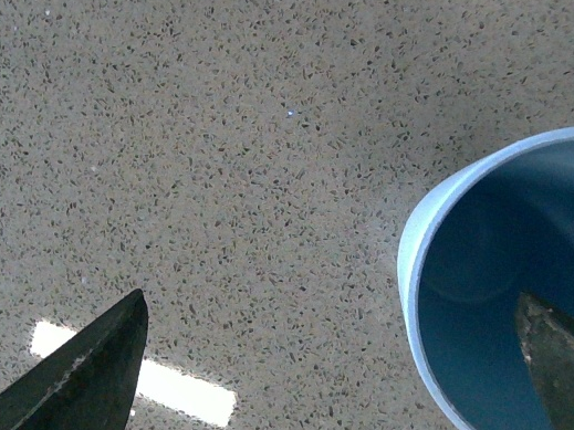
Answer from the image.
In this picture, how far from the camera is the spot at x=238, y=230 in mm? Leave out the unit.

213

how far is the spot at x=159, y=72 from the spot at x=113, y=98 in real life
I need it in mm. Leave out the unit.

27

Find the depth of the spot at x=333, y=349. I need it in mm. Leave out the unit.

208

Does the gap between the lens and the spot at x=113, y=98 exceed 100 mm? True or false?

True

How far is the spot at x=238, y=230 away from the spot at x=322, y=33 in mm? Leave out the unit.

102

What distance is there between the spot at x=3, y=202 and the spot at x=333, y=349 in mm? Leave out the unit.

185

